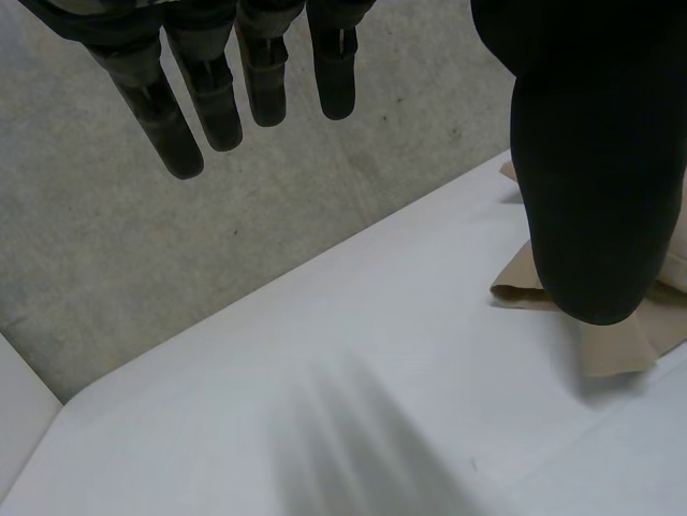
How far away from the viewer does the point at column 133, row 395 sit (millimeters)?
About 528 millimeters
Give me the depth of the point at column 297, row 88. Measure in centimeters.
About 65.5 centimeters
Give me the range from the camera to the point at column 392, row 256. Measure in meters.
About 0.574 meters
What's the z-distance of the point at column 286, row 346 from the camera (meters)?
About 0.469 meters
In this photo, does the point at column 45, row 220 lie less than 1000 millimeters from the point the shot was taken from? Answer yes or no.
Yes
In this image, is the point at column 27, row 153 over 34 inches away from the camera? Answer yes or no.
No
